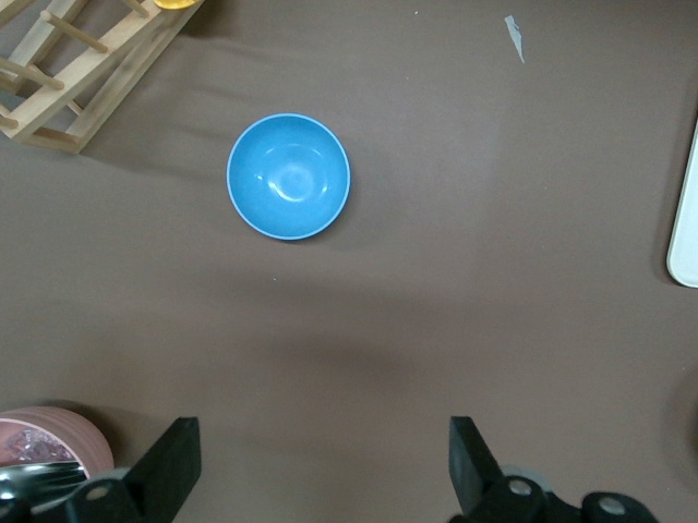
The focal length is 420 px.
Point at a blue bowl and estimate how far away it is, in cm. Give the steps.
Pixel: (289, 178)
Edges: (288, 113), (288, 240)
Size in pixels = 240 − 113 = 127 px
Actual size ≈ 13.7 cm
Depth = focal length × actual size / size in pixels = 420 × 13.7 / 127 = 45.3 cm
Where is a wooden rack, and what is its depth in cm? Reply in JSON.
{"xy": [76, 65], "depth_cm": 43.0}
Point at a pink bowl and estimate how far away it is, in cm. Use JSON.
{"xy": [65, 430], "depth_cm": 49.1}
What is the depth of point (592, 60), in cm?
47.7
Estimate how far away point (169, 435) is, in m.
0.134
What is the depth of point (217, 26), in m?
0.486
